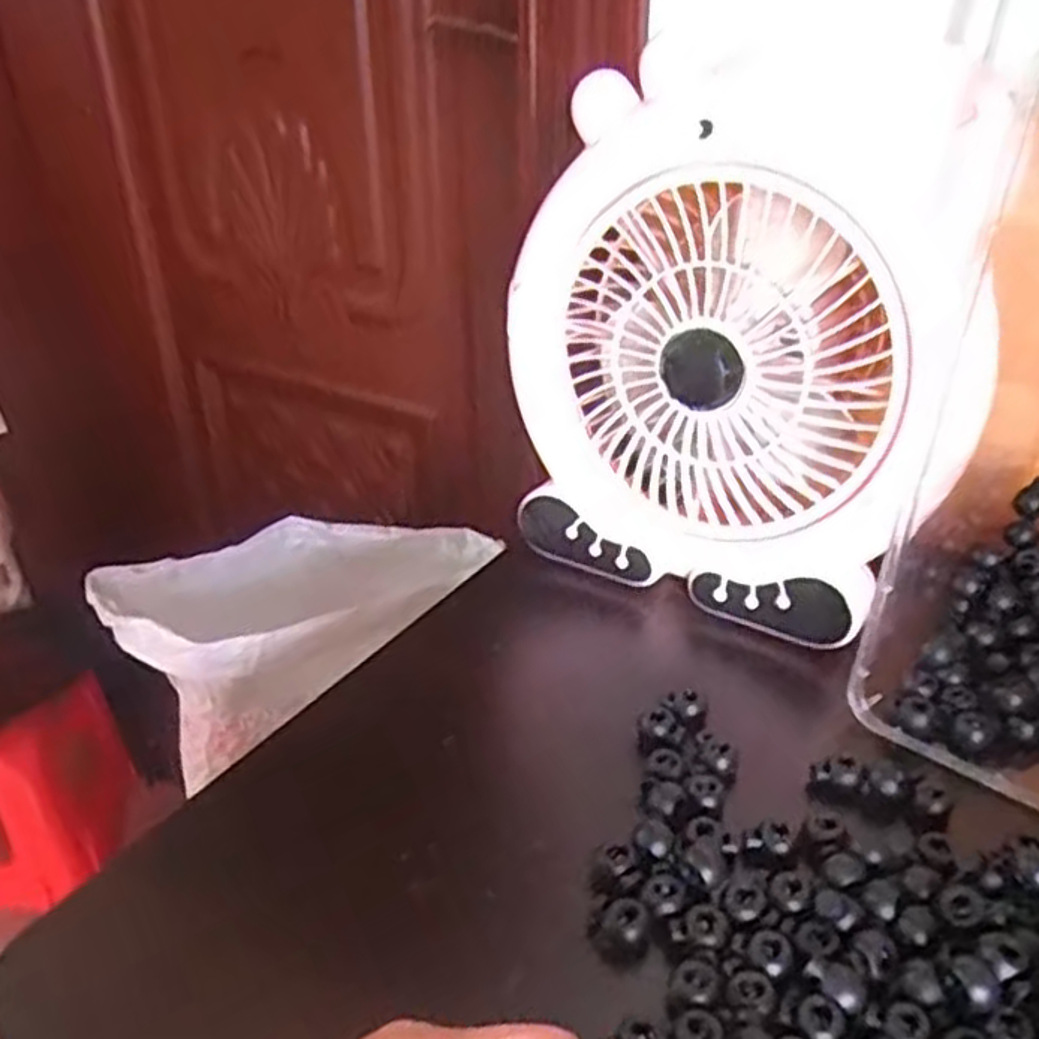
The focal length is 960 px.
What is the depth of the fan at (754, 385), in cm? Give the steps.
Edges: (772, 48), (772, 636)
Actual size ≈ 29.1 cm
Size in pixels = 636 − 48 = 588 px
Distance from the camera = focal length × actual size ÷ size in pixels = 960 × 29.1 ÷ 588 = 47.5 cm
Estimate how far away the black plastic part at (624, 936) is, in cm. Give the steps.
Edges: (620, 897), (620, 967)
Actual size ≈ 2.6 cm
Size in pixels = 967 − 897 = 70 px
Distance from the camera = focal length × actual size ÷ size in pixels = 960 × 2.6 ÷ 70 = 35.7 cm
